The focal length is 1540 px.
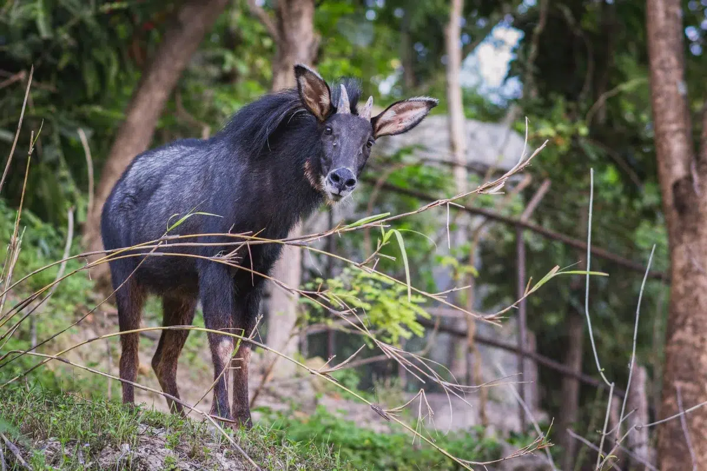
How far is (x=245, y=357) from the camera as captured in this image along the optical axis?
10.1 metres

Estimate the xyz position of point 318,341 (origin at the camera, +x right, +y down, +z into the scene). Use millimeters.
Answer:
(-467, 1408, 20562)

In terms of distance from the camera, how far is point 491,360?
99.6 feet

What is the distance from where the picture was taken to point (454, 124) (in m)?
32.1

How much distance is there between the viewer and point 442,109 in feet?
133

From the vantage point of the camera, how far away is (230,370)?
1062 centimetres

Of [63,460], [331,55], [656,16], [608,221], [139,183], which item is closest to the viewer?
[63,460]

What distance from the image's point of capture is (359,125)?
10094 millimetres

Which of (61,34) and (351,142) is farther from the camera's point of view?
(61,34)

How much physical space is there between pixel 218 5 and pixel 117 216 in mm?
9192

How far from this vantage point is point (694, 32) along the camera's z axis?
21250mm

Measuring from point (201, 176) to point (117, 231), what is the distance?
102 centimetres

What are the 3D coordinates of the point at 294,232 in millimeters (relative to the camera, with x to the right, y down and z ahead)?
(-532, -24, 13883)

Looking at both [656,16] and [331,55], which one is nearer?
[656,16]

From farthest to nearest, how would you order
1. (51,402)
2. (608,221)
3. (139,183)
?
(608,221), (139,183), (51,402)

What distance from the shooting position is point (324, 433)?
14.1 metres

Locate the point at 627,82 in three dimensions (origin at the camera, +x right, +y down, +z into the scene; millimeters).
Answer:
(4225, -2364, 23797)

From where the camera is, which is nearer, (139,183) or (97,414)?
(97,414)

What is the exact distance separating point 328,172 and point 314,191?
60 centimetres

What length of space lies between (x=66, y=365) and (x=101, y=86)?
716cm

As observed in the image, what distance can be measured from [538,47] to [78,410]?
52.8ft

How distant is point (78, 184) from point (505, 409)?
9.11m

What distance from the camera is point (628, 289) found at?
2523 cm
